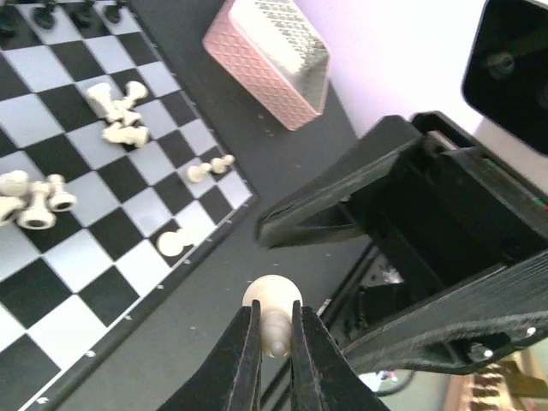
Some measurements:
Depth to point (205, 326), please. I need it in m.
Approximately 0.292 m
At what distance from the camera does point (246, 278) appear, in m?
Approximately 0.341 m
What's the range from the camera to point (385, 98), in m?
Approximately 0.645 m
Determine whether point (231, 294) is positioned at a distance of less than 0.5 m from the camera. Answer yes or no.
Yes
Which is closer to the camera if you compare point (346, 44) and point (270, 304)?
Point (270, 304)
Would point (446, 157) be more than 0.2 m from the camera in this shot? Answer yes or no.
No
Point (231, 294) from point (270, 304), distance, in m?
Approximately 0.230 m
